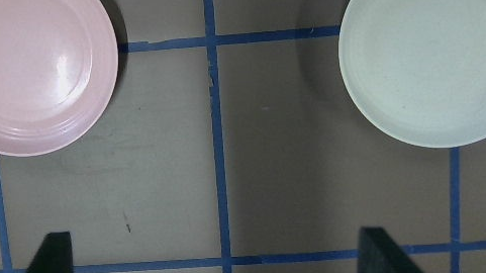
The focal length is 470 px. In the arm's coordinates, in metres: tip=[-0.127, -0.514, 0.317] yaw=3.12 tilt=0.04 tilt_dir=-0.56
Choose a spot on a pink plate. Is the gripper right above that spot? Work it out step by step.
Pink plate: pixel (18, 40)
Going straight down, the gripper lands at: (201, 99)
Offset right in the picture ≈ -0.186 m
Offset up in the picture ≈ 0.064 m
Picture right, in the arm's axes = (cos(yaw), sin(yaw)) = (cos(3.12), sin(3.12)) = (-1.000, 0.022)
Picture up, in the arm's axes = (-sin(yaw), cos(yaw)) = (-0.022, -1.000)
Move = offset right · picture right + offset up · picture up = -0.186 · (-1.000, 0.022) + 0.064 · (-0.022, -1.000) = (0.185, -0.068) m
Target = tip + move = (-0.127, -0.514) + (0.185, -0.068) = (0.058, -0.582) m
Distance to move = √(0.185² + (-0.068)²) = 0.197 m
Lined up (within 0.02 m)? 0.197 ≥ 0.02, so no
